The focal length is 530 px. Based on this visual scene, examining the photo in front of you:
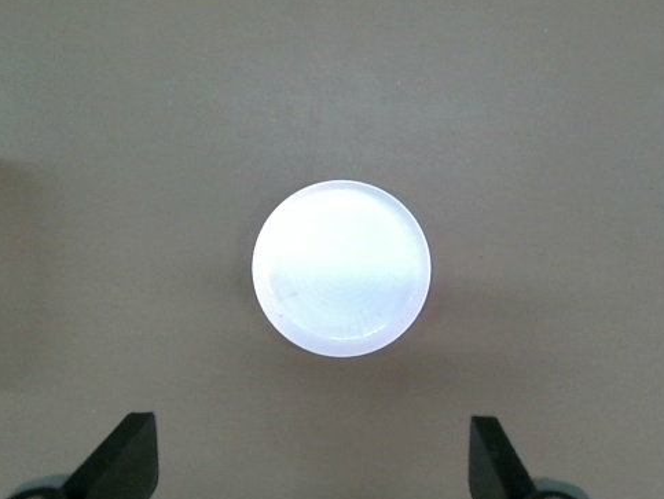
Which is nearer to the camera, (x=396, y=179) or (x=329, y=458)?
(x=396, y=179)

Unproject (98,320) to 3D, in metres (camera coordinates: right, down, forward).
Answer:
(-0.257, 0.079, 0.598)

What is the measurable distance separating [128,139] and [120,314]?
191 mm

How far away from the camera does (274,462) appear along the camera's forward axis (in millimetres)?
603

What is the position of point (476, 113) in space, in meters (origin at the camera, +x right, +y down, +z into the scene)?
(0.152, -0.143, 0.548)

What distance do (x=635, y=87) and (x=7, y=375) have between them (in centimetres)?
75.2

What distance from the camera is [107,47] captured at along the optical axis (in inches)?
22.22

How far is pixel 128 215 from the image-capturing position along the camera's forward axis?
58.3 cm

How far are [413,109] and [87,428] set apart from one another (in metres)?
0.505

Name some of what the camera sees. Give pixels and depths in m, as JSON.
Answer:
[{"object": "pink plate", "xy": [341, 267], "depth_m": 0.570}]

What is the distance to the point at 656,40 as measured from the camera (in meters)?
0.528

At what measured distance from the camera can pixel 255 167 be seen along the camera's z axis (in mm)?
568

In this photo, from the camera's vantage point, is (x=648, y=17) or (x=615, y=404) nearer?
(x=648, y=17)

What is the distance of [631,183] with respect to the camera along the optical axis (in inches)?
21.47

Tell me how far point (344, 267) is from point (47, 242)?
0.326 m

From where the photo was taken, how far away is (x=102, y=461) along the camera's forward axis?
12.6 centimetres

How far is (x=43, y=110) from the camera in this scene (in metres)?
0.576

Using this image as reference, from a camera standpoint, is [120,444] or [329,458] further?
[329,458]
